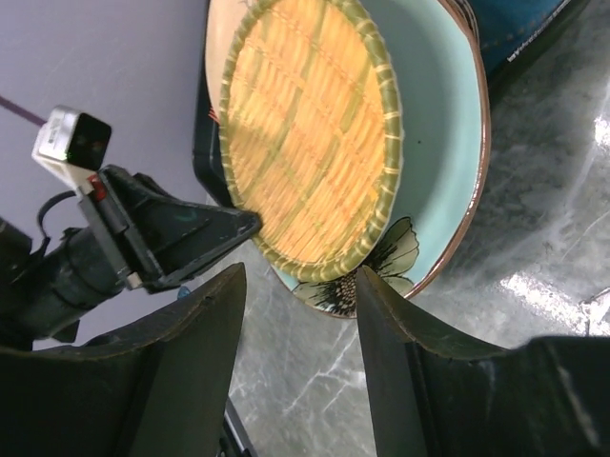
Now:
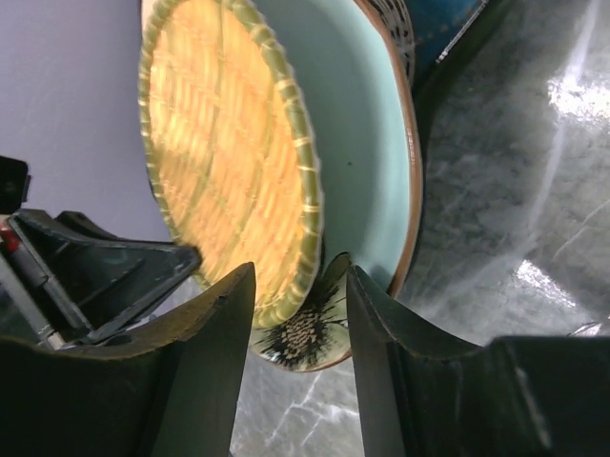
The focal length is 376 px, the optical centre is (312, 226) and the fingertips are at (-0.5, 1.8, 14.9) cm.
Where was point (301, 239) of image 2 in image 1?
[374, 199]
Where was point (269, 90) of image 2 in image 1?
[361, 74]
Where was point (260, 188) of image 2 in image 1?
[334, 160]
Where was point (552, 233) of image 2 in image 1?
[585, 211]
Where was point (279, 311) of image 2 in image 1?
[344, 264]
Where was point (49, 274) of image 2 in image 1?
[129, 223]
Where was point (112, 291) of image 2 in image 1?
[182, 244]
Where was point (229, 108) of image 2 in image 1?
[313, 90]
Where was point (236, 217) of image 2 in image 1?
[304, 186]
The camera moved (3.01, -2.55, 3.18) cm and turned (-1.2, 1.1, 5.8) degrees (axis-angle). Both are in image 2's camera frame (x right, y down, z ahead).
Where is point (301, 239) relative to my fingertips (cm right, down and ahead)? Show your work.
In image 1: (374, 199)
Lens distortion: small
Corrected for the turn = (374, 199) rotated by (1.2, -1.1, -5.8) degrees = (363, 185)
Parallax in x = 363 - 301 = 62 px
Pixels from centre = 363 - 312 = 51 px
Depth = (focal length · move right - pixels from centre · move ahead) / parallax = (376 · 3.01 - 51 · 3.18) / 62 = (1131.76 - 162.18) / 62 = 969.58 / 62 = 15.6 cm
Right of the camera = (x - centre x) · depth / focal length = (301 - 312) · 15.6 / 376 = -0.5 cm
Down from the camera = (y - centre y) · depth / focal length = (239 - 226) · 15.6 / 376 = 0.5 cm
From the fingertips = (right, down, depth) - fingertips = (-0.5, 0.5, 15.6) - (-0.5, 1.8, 14.9) = (0.0, -1.3, 0.7) cm
If I closed now, would that point be between the fingertips? maybe
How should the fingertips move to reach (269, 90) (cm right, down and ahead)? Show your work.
In image 1: (361, 74)
Lens distortion: small
Corrected for the turn = (361, 74) rotated by (1.2, -1.1, -5.8) degrees = (338, 61)
Parallax in x = 338 - 269 = 69 px
Pixels from centre = 338 - 312 = 26 px
Depth = (focal length · move right - pixels from centre · move ahead) / parallax = (376 · 3.01 - 26 · 3.18) / 69 = (1131.76 - 82.68) / 69 = 1049.08 / 69 = 15.2 cm
Right of the camera = (x - centre x) · depth / focal length = (269 - 312) · 15.2 / 376 = -1.7 cm
Down from the camera = (y - centre y) · depth / focal length = (90 - 226) · 15.2 / 376 = -5.5 cm
From the fingertips = (right, down, depth) - fingertips = (-1.7, -5.5, 15.2) - (-0.5, 1.8, 14.9) = (-1.2, -7.3, 0.3) cm
If I closed now, would that point be between the fingertips? no
